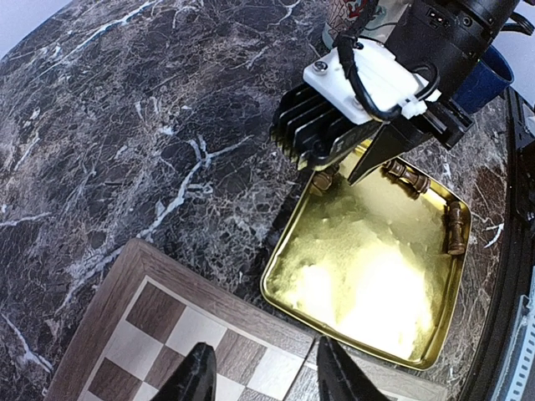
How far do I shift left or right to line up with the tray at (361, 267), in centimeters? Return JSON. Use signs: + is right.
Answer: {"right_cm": 8.1}
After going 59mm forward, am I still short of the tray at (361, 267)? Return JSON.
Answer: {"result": true}
